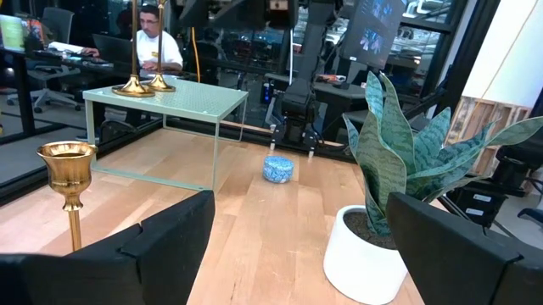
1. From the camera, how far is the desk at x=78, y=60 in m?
1.96m
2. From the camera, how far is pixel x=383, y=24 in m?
1.30m
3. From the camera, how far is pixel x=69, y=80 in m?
2.93m
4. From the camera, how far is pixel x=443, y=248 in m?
0.08m
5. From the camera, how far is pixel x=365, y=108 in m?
1.28m
